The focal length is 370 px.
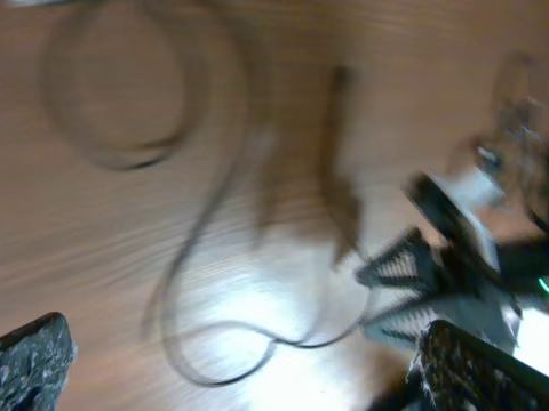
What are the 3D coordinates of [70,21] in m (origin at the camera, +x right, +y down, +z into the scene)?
(-0.111, -0.101, 0.195)

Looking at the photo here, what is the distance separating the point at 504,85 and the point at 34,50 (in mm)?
565

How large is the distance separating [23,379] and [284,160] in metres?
0.258

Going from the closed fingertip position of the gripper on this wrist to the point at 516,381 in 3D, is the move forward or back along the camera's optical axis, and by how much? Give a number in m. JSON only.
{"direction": "back", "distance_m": 0.027}

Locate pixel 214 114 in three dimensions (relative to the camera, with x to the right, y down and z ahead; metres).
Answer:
(-0.043, -0.065, 0.263)

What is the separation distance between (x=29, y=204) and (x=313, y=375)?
34.0 centimetres

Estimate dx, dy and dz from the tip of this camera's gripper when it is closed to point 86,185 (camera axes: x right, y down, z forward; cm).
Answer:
(-10.9, -4.6, 12.5)

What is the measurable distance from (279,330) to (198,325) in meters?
0.095

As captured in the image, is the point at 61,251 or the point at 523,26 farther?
the point at 523,26

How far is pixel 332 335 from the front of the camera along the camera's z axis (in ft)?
1.378

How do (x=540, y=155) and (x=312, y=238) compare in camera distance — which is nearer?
(x=312, y=238)

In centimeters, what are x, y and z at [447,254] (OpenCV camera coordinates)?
(14.1, 4.0, 31.1)

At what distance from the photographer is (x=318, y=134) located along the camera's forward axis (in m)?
0.330

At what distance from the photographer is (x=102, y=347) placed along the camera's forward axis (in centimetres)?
25.3

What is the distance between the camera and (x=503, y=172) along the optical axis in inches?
23.51

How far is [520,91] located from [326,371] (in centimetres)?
48.8

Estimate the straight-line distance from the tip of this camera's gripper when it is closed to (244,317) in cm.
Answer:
24.4

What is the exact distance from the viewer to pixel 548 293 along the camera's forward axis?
29.1 centimetres

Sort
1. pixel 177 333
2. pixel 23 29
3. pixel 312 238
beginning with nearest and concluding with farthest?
pixel 23 29, pixel 177 333, pixel 312 238

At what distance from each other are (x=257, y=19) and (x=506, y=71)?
41.7cm

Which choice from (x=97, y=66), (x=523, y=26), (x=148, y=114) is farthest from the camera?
(x=523, y=26)

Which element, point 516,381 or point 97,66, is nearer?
point 516,381

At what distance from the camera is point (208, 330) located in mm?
308

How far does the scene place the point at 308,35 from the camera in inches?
11.70

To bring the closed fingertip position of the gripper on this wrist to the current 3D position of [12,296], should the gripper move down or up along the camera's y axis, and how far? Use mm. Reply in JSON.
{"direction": "down", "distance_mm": 20}

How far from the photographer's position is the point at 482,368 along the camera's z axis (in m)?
0.077

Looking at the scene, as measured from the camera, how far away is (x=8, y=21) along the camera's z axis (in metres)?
0.178
